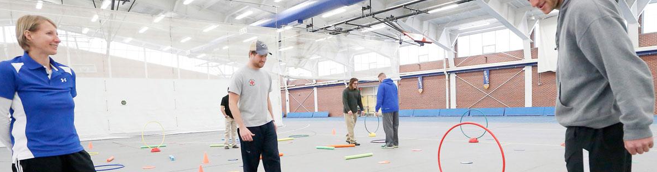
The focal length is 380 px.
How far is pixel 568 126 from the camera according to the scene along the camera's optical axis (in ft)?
5.29

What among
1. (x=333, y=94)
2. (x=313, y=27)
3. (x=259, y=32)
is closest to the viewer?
(x=259, y=32)

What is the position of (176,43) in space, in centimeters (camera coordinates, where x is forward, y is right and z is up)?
(1426, -557, 155)

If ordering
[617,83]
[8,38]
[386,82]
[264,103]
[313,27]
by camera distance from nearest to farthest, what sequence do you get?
[617,83] < [264,103] < [386,82] < [8,38] < [313,27]

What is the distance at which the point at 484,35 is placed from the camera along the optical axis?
861 inches

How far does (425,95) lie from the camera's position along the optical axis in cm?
2454

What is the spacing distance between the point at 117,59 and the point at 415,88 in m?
17.6

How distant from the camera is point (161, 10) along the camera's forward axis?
68.4ft

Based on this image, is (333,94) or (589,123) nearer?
(589,123)

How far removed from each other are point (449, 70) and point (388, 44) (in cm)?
678

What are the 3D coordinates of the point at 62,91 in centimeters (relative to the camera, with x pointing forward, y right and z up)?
(214, -145, -3)

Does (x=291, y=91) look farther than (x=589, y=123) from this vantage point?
Yes

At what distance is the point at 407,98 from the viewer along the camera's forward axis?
2570 cm

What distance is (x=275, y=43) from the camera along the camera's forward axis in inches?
627

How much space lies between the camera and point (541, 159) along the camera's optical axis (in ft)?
18.7

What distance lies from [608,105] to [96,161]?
8458 millimetres

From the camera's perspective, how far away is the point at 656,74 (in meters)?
15.9

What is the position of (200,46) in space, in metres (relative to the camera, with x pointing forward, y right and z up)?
(14.72, -4.85, 1.50)

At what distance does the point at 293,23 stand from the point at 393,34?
661 cm

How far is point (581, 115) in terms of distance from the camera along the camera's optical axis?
1505mm

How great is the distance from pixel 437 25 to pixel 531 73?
229 inches

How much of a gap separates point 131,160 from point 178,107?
24.3ft
